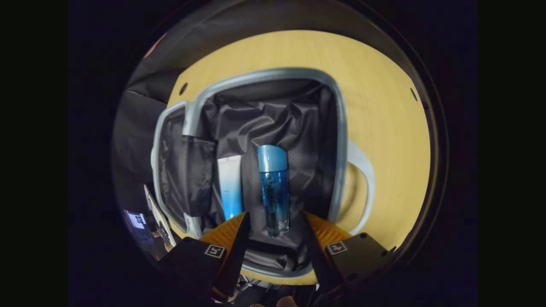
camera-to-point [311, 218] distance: 0.13 metres
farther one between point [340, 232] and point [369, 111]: point [369, 111]
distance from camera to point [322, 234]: 0.09 metres
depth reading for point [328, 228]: 0.10 metres
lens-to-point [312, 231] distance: 0.10 metres
